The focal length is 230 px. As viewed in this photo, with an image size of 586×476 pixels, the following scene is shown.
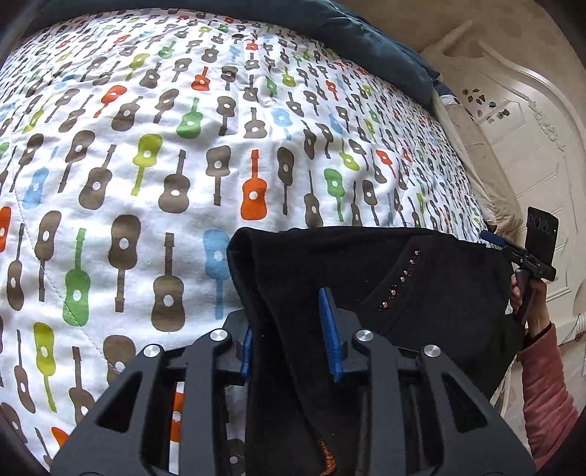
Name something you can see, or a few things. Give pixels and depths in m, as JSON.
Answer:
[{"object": "white quilt", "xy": [146, 164], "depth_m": 0.109}]

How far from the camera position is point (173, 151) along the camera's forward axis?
0.121 metres

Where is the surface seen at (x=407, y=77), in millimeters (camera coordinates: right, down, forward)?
(326, -454, 461)

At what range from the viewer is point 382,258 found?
173 millimetres

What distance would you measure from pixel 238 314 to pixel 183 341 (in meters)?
0.031

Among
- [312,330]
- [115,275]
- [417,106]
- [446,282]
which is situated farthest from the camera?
[417,106]

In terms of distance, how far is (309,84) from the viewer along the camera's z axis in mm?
237

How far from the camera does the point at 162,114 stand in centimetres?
12.5

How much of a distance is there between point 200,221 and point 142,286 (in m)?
0.047

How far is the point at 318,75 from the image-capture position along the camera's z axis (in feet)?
0.885

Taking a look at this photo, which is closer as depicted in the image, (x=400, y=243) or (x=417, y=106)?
(x=400, y=243)

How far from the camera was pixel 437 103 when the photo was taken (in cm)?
55.2

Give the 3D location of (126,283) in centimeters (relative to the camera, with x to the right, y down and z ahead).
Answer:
(-8.0, 2.2, 8.5)

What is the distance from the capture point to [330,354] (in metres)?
0.075

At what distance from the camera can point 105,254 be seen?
0.083 meters

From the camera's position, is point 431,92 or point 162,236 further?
point 431,92

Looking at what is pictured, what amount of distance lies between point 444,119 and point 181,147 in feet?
2.553

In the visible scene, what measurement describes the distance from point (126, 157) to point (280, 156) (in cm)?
10.6
